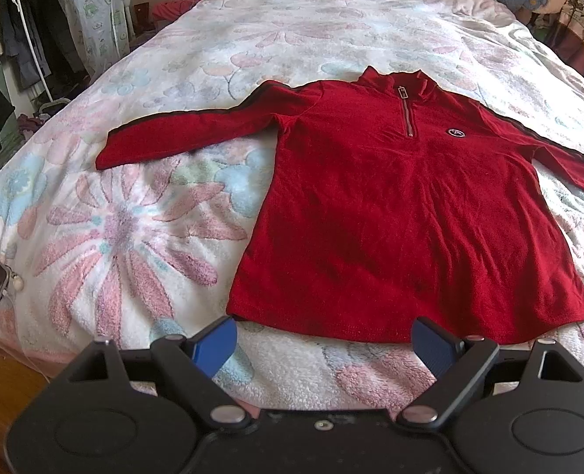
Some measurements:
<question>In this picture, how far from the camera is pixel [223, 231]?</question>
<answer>It's roughly 15.8 in from the lens.</answer>
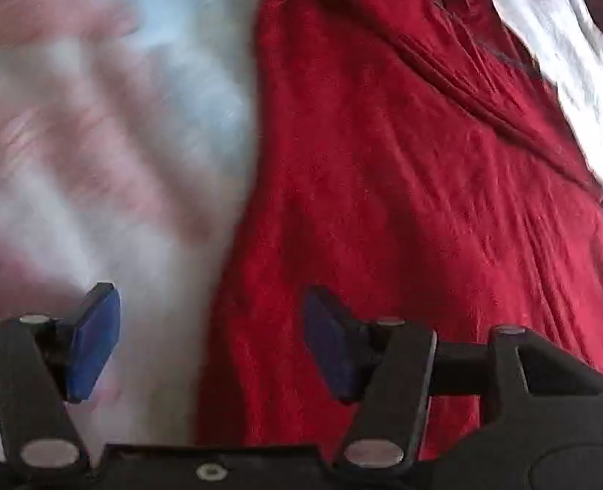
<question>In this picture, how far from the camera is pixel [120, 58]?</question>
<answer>It's roughly 7.6 in from the lens.</answer>
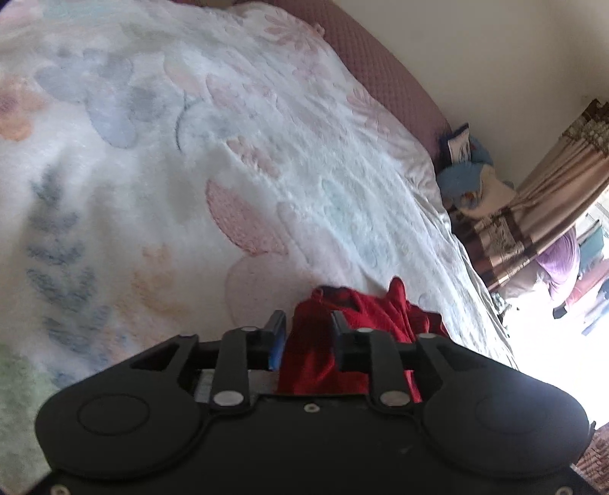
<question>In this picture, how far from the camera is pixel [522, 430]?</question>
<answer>It's roughly 1.6 in from the lens.</answer>
